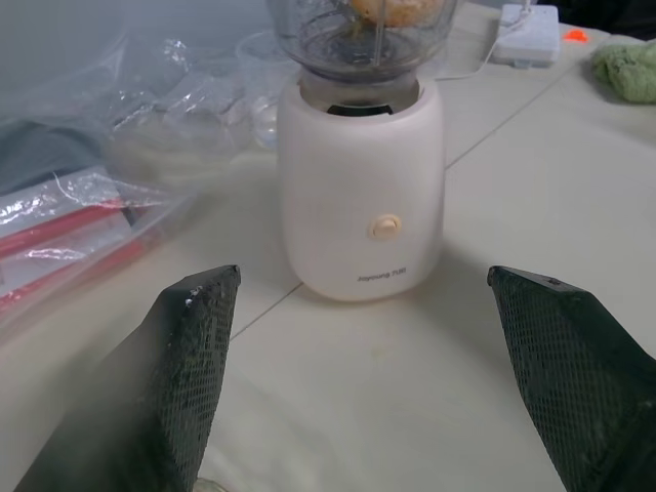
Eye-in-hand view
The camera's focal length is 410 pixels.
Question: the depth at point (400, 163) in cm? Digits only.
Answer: 25.2

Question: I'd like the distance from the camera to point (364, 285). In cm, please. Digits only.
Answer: 31.2

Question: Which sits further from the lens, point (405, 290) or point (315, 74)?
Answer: point (405, 290)

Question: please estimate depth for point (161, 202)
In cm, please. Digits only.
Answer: 40.0

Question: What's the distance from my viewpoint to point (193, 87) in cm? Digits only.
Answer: 50.6

